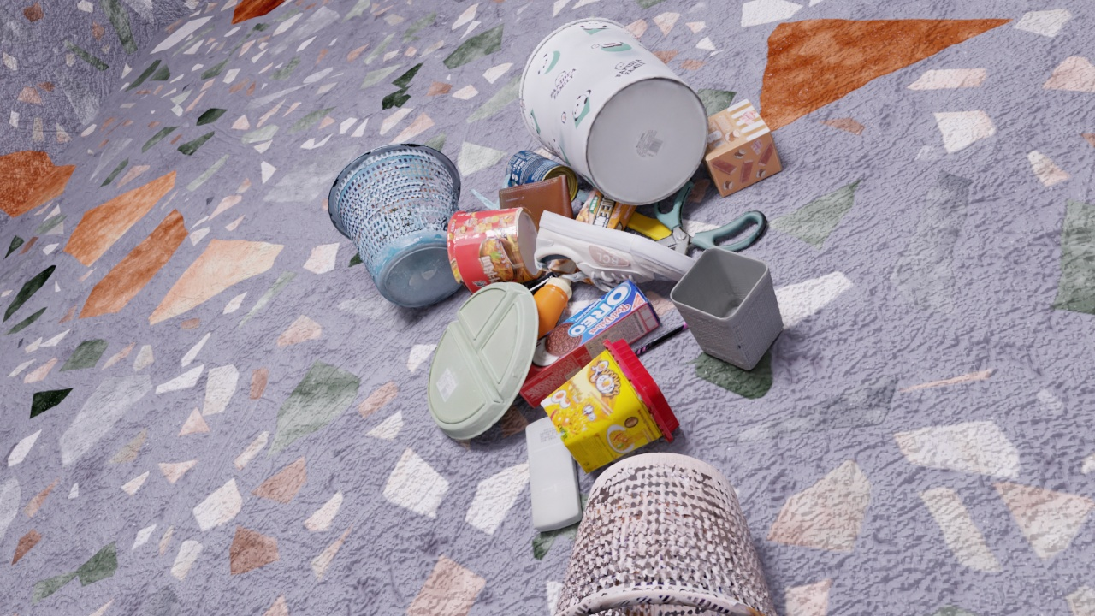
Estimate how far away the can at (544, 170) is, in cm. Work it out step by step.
Edge pixels: (506, 166), (578, 182)
Actual span across the line of sight: about 12.1 cm
Apparent span = sqrt((578 - 506)^2 + (182 - 166)^2) = 74 px
Focal length: about 780 px
Distance = focal length * actual span / apparent span = 780 * 12.1 / 74 = 127.5 cm
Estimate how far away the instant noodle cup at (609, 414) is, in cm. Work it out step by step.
Edge pixels: (606, 344), (672, 439)
Actual span across the line of sight: about 13.5 cm
Apparent span = sqrt((672 - 606)^2 + (439 - 344)^2) = 116 px
Distance = focal length * actual span / apparent span = 780 * 13.5 / 116 = 90.8 cm
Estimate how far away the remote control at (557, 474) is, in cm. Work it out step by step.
Edge pixels: (546, 417), (555, 530)
Actual span across the line of sight: about 13.8 cm
Apparent span = sqrt((555 - 546)^2 + (530 - 417)^2) = 113 px
Distance = focal length * actual span / apparent span = 780 * 13.8 / 113 = 95.3 cm
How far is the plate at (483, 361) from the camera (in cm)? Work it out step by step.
Edge pixels: (520, 284), (445, 434)
Actual span across the line of sight: about 22.9 cm
Apparent span = sqrt((520 - 445)^2 + (434 - 284)^2) = 168 px
Distance = focal length * actual span / apparent span = 780 * 22.9 / 168 = 106.3 cm
